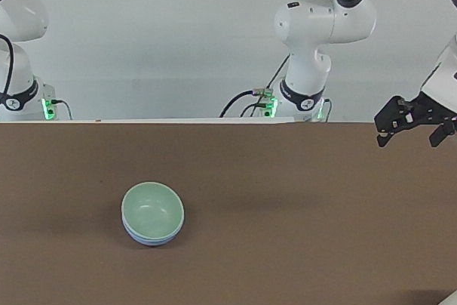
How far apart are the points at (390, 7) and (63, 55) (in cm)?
122.7
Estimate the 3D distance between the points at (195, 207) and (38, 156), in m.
0.422
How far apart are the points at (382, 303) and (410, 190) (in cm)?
33.7
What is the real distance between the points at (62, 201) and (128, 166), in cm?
19.0
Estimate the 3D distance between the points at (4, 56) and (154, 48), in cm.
74.4
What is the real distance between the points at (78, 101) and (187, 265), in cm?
121.3
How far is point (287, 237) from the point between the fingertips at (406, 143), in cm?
34.0
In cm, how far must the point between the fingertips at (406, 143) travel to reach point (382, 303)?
35.0
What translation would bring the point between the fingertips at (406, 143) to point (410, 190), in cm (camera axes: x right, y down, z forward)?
19.4, 6.4, 34.6
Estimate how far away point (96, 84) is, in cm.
192.2
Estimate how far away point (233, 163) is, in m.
1.171
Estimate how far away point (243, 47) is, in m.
1.798
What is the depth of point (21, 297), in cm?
94.5
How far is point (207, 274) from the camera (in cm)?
98.5
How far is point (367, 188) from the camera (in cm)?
112.9
